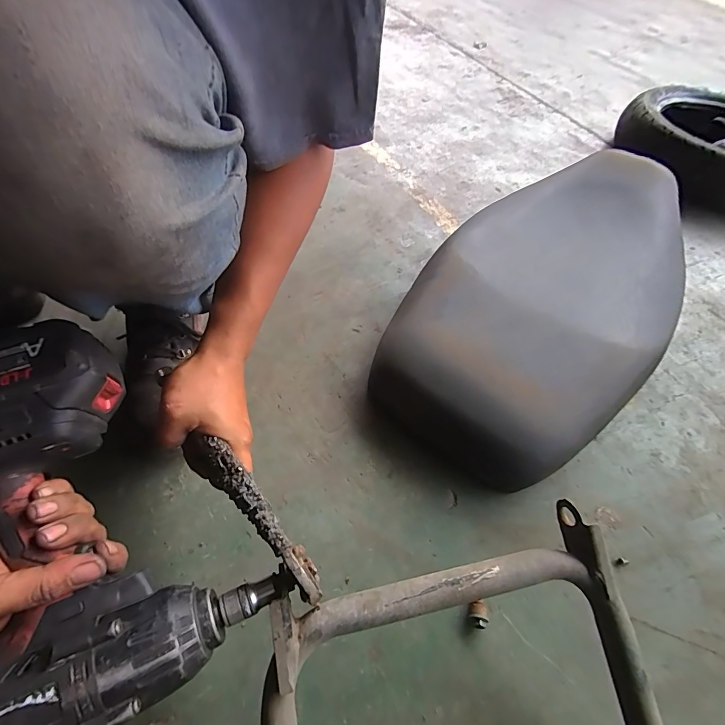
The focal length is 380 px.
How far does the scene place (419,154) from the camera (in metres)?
0.904

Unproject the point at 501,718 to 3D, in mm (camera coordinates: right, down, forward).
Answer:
(125, 321, 325)

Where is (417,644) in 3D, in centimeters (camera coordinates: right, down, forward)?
(5.3, 27.5, 35.1)

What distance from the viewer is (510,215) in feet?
2.074

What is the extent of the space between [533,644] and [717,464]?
34.5 centimetres

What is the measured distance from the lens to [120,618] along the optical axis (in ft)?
0.710

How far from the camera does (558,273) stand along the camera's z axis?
553mm

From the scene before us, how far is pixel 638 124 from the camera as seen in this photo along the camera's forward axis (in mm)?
901

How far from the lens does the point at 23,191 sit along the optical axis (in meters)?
0.118

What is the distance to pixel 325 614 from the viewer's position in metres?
0.259

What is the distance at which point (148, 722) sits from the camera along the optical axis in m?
0.297

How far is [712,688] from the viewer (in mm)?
355

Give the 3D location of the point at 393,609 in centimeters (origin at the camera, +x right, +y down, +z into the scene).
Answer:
(2.3, 18.1, 26.4)

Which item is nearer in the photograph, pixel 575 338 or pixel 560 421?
pixel 560 421

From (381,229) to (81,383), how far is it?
1.926 feet

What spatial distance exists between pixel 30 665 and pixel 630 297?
70.7 cm

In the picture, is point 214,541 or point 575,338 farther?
point 575,338

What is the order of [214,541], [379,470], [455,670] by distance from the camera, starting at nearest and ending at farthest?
[455,670] → [214,541] → [379,470]

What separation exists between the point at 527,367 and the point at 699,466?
264 mm

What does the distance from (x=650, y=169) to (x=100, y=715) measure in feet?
2.965

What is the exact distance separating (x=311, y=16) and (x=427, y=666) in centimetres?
51.0

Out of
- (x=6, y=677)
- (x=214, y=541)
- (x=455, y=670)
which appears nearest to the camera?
(x=6, y=677)

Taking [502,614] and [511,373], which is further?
[511,373]
